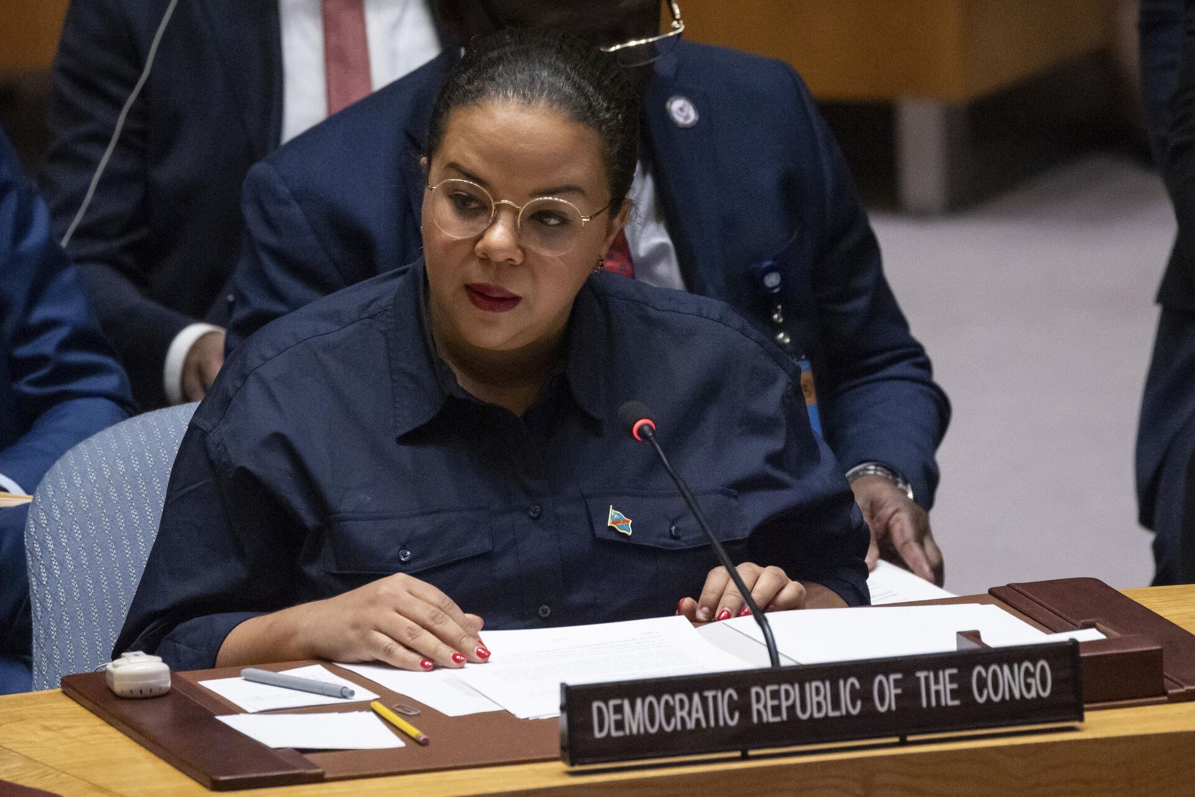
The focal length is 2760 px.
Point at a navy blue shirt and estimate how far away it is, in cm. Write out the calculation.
Location: (487, 478)
Opposite edges: (170, 496), (827, 448)
Apparent size = sqrt((827 - 170)**2 + (496 - 448)**2) = 659 px
Real size ~ 58.1 cm
Depth = focal length * real size / apparent size = 2760 * 58.1 / 659 = 243.3 cm
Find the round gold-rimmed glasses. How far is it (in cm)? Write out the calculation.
Location: (531, 218)
Opposite edges: (433, 203), (581, 230)
Apparent size = sqrt((581 - 433)**2 + (230 - 203)**2) = 150 px
Real size ~ 13.0 cm
Depth = focal length * real size / apparent size = 2760 * 13.0 / 150 = 239.2 cm
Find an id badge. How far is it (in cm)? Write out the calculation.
Location: (810, 395)
Opposite edges: (803, 357), (819, 436)
Apparent size = sqrt((819 - 803)**2 + (436 - 357)**2) = 81 px
Real size ~ 8.7 cm
Depth = focal length * real size / apparent size = 2760 * 8.7 / 81 = 296.4 cm
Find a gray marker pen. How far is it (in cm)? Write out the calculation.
Location: (295, 682)
Opposite edges: (240, 672), (355, 693)
Apparent size = sqrt((355 - 240)**2 + (693 - 672)**2) = 117 px
Real size ~ 9.1 cm
Depth = focal length * real size / apparent size = 2760 * 9.1 / 117 = 214.7 cm
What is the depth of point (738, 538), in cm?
244.8
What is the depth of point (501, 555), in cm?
240.7
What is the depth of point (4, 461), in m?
2.888
